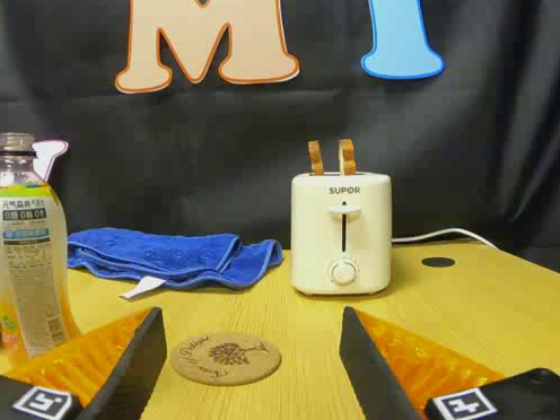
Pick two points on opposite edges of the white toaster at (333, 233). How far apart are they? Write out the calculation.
True size: about 13.0 cm
Edge pixels: (291, 233), (390, 233)
Size in pixels = 390 - 291 = 99 px
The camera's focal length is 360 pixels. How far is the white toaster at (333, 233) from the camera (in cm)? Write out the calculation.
Depth = focal length * true size / size in pixels = 360 * 13.0 / 99 = 47.3 cm
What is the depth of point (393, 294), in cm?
43.4
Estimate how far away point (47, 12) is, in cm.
77.9
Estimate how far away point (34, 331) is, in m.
0.186
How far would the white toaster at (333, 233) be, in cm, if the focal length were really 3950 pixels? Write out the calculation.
Depth = focal length * true size / size in pixels = 3950 * 13.0 / 99 = 518.7 cm
